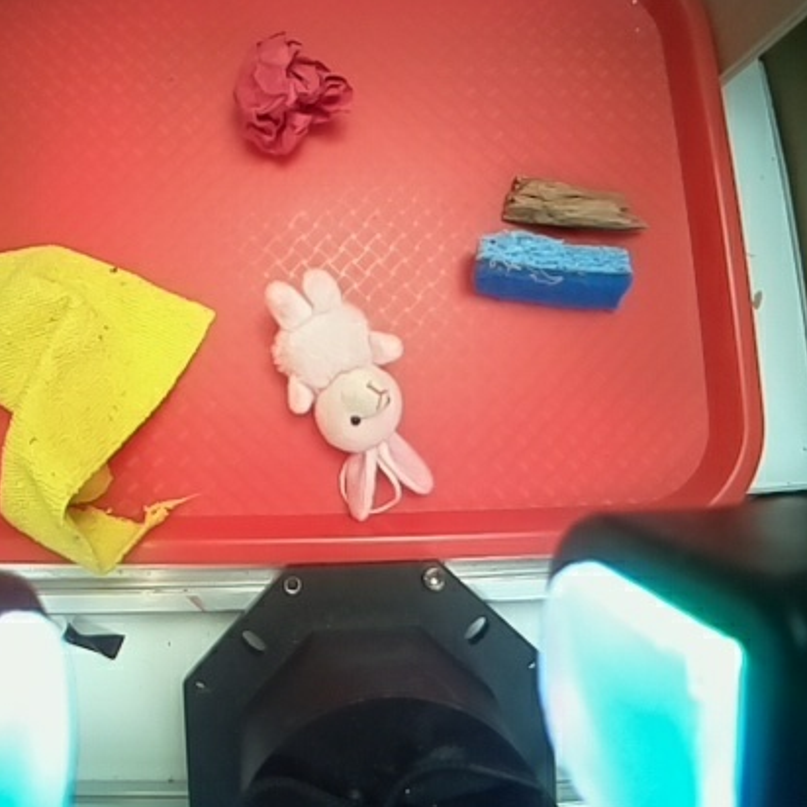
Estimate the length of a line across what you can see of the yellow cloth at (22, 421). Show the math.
Physical size ≈ 13.2 cm
Edge pixels: (5, 517), (54, 247)
Size in the image = √((54 − 5)² + (517 − 247)²) = 274 px
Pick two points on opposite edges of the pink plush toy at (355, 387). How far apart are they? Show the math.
Physical size ≈ 4.8 cm
Edge pixels: (292, 409), (391, 376)
Size in the image = √((391 − 292)² + (409 − 376)²) = 104 px
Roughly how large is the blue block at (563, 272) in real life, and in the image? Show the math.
Physical size ≈ 7.7 cm
Edge pixels: (477, 260), (632, 283)
Size in the image = √((632 − 477)² + (283 − 260)²) = 157 px
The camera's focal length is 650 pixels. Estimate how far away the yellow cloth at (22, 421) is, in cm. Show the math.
Distance = focal length × physical size ÷ size in the image = 650 × 13.2 ÷ 274 = 31.3 cm
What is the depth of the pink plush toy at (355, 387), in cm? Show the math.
Distance = focal length × physical size ÷ size in the image = 650 × 4.8 ÷ 104 = 30.0 cm
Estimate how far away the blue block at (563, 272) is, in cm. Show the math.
Distance = focal length × physical size ÷ size in the image = 650 × 7.7 ÷ 157 = 31.9 cm
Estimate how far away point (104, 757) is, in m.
0.304
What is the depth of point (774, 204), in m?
0.361
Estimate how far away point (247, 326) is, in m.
0.321
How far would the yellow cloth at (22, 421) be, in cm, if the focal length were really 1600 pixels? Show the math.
Distance = focal length × physical size ÷ size in the image = 1600 × 13.2 ÷ 274 = 77.1 cm
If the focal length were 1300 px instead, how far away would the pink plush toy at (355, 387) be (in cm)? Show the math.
Distance = focal length × physical size ÷ size in the image = 1300 × 4.8 ÷ 104 = 60.0 cm
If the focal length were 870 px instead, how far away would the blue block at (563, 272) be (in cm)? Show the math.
Distance = focal length × physical size ÷ size in the image = 870 × 7.7 ÷ 157 = 42.7 cm
